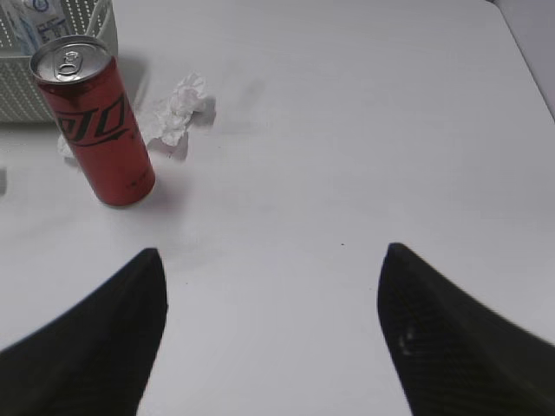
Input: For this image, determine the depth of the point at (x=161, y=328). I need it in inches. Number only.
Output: 4.6
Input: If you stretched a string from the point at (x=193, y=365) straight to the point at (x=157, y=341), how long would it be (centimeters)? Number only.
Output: 20.8
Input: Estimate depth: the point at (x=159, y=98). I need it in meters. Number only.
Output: 0.483
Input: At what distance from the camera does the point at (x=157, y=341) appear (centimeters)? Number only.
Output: 11.4
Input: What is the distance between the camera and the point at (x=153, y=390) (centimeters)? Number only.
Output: 29.1
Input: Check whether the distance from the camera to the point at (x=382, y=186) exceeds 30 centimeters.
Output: yep
